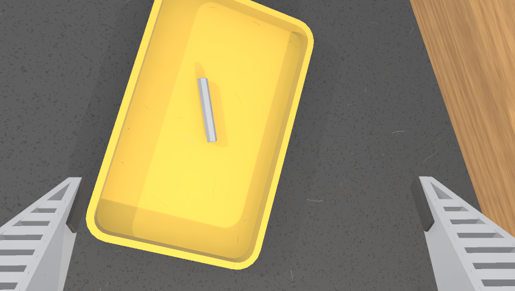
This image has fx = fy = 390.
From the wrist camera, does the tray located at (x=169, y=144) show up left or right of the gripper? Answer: For the tray located at (x=169, y=144), it's left.
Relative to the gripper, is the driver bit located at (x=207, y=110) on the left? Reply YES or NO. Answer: YES.
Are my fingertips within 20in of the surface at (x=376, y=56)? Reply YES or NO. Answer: YES.
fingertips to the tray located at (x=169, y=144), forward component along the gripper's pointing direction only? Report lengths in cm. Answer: About 8.0cm, forward only.
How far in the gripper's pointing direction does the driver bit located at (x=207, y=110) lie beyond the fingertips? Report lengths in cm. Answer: Something like 9.6cm.
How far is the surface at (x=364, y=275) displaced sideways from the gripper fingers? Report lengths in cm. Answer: Maybe 7.2cm to the right.
